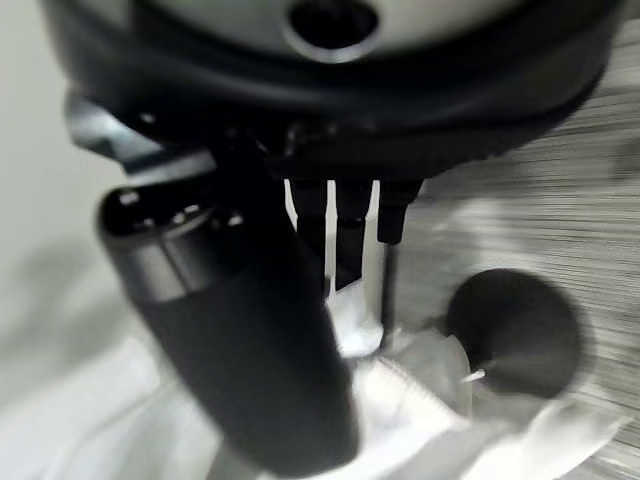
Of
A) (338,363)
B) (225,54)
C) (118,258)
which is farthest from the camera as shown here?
(338,363)

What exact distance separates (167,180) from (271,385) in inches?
2.77

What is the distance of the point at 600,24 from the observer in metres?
0.066

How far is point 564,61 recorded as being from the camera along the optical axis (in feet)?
0.216

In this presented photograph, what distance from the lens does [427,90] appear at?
6.1 centimetres

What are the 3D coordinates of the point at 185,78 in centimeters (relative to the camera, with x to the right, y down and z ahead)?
(-2.7, -3.5, 6.2)

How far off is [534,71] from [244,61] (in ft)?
0.198

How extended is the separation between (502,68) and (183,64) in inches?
2.57

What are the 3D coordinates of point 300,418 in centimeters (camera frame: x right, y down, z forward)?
(-0.7, 6.0, 10.7)

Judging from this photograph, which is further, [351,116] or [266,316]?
[266,316]

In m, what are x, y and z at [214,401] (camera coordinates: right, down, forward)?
(-0.035, 0.051, 0.102)

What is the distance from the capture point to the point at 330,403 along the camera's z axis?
11.3 centimetres

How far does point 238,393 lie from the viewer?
9.8cm

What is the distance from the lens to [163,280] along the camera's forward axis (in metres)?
0.078

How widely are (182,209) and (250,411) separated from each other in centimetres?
7.5

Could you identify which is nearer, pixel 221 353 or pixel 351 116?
pixel 351 116

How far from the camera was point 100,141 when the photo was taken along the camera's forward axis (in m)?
0.065

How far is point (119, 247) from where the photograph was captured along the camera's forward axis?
7.5cm

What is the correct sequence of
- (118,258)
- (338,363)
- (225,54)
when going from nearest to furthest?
(225,54) → (118,258) → (338,363)

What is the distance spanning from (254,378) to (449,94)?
93mm

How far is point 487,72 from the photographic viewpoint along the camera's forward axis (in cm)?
6.2

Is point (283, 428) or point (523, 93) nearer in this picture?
point (523, 93)

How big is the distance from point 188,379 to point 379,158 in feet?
0.297
